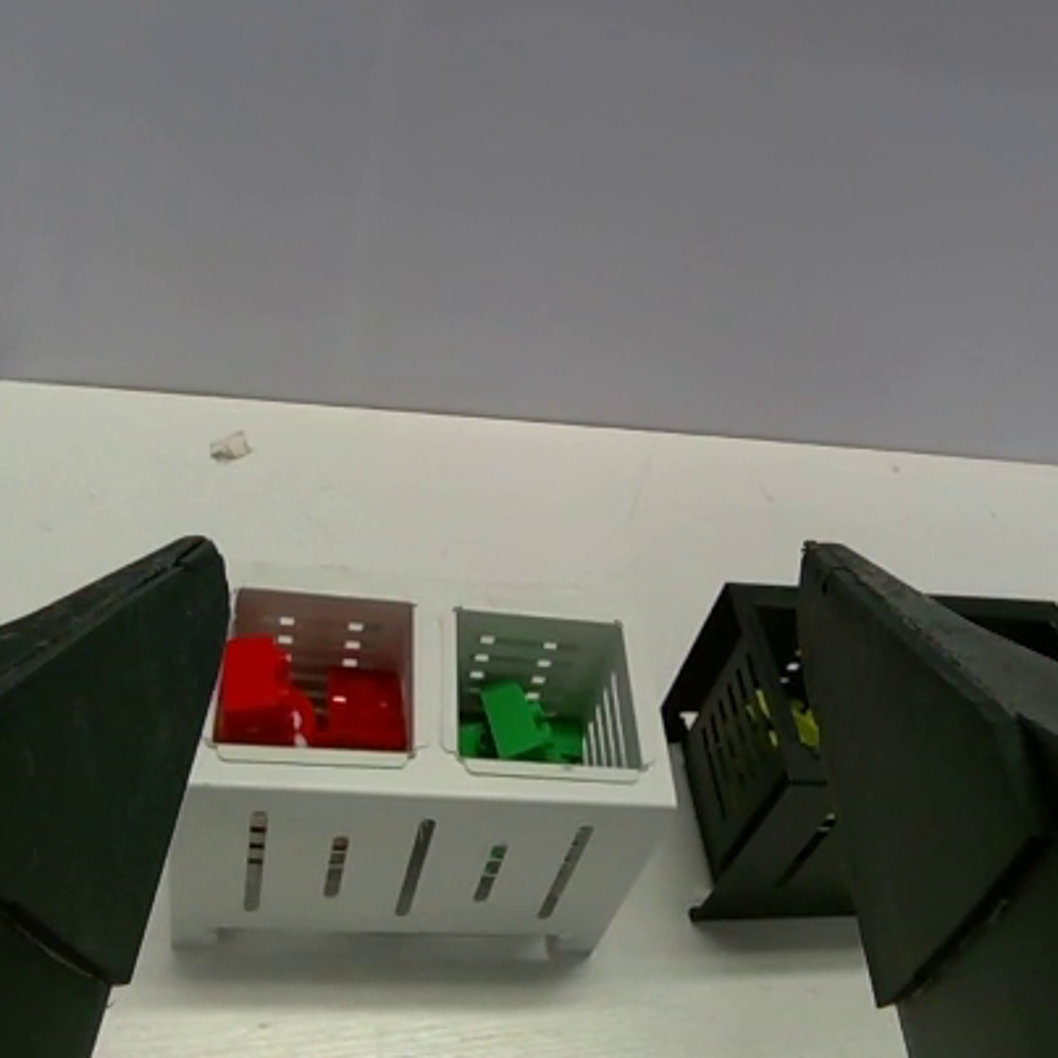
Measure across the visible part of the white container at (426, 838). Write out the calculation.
Physical size ~ 14.5 cm
Edges: (420, 932), (427, 599)
Size in the image = sqrt((427 - 420)**2 + (932 - 599)**2) = 333 px
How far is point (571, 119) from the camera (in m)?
0.609
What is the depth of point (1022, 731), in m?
0.080
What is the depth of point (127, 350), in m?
0.670
